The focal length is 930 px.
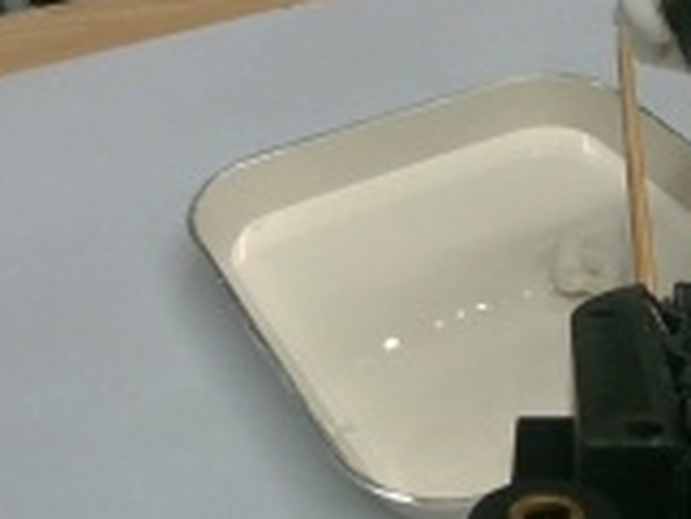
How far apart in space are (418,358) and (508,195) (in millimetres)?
78

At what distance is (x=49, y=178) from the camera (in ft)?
1.128

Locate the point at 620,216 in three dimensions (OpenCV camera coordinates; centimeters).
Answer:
(8.8, -1.4, 29.3)

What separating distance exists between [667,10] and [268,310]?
0.141m

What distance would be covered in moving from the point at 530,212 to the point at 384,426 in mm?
97

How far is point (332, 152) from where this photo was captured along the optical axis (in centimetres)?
31.3

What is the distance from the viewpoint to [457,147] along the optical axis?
0.328m

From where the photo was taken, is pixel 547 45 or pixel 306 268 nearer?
pixel 306 268

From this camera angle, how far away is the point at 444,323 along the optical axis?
0.870ft

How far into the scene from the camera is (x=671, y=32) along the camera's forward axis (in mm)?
190

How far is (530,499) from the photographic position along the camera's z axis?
69 millimetres

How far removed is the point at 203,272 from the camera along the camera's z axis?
29.8 centimetres

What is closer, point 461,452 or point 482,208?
point 461,452

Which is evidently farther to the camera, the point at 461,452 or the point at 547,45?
the point at 547,45

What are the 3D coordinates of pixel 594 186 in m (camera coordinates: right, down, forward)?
(0.083, -0.025, 0.306)

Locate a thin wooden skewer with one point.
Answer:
(637,160)

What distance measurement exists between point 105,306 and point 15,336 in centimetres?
2.4

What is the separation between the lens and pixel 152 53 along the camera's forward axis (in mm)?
405

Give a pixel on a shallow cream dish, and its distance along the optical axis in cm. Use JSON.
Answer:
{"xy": [306, 186], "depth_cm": 31.3}
